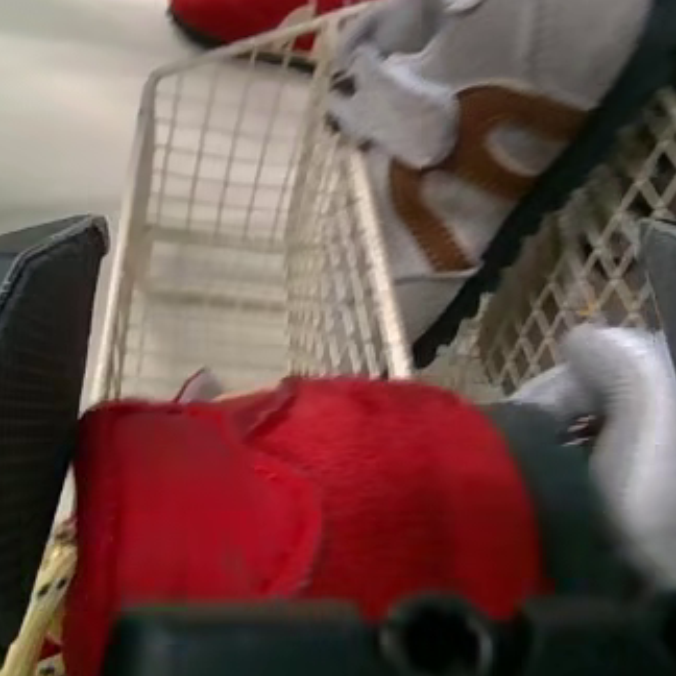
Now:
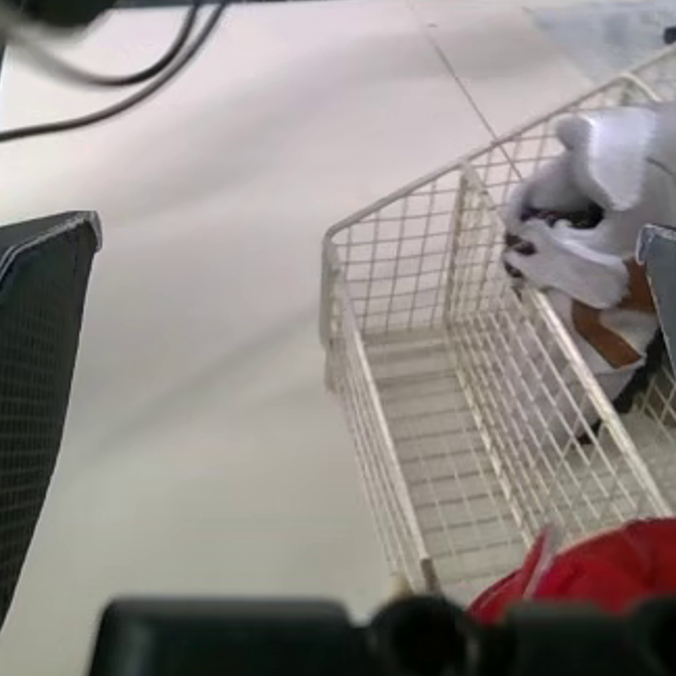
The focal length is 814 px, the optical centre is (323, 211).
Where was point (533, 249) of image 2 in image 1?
[355, 84]
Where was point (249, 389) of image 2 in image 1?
hidden
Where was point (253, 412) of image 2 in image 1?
hidden
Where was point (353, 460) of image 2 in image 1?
[123, 366]
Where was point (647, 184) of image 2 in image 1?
out of view
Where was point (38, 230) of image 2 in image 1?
on the gripper
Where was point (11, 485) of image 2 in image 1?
on the gripper
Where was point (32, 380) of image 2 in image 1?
on the gripper
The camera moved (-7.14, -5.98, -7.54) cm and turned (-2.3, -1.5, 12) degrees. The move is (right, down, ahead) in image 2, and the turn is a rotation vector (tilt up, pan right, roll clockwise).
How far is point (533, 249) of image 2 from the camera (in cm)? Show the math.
In image 1: (355, 84)
Lens distortion: small
Corrected for the turn = (355, 84) rotated by (2.3, 1.5, -12) degrees = (346, 44)
Parallax in y = 44 - 249 = -205 px
Pixels from centre = 44 - 211 = -167 px
Depth = (focal length * move down - pixels from centre * move ahead) / parallax = (814 * (-5.98) - (-167) * (-7.54)) / (-205) = (-4867.72 - 1259.18) / (-205) = -6126.9 / (-205) = 29.9 cm
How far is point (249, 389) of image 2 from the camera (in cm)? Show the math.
In image 1: hidden, so can't triangulate
Depth ≈ 43.0 cm
